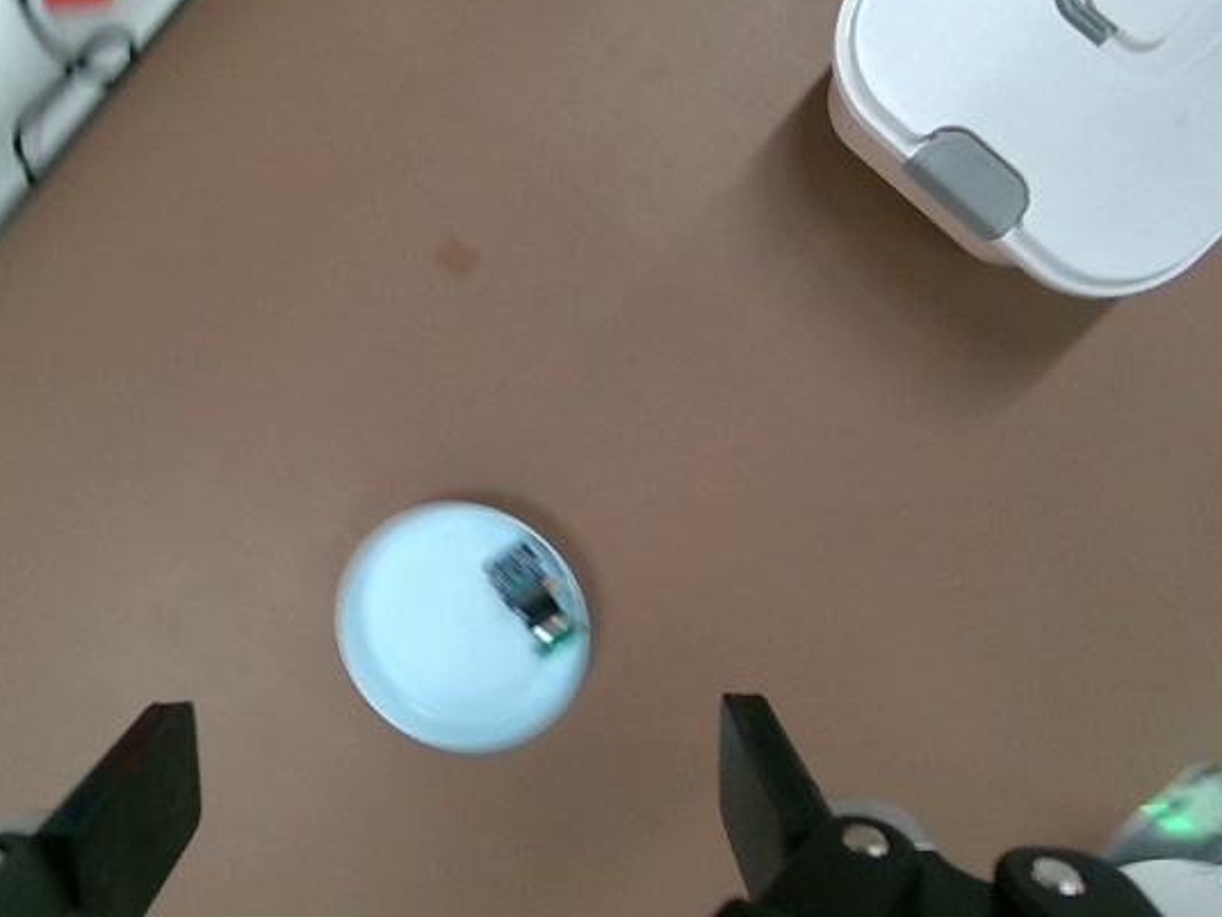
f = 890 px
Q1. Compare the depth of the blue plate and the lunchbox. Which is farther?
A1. The blue plate

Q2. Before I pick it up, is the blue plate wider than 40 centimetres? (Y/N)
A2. N

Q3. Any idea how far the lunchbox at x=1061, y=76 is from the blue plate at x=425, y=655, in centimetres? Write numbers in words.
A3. Fifty-six centimetres

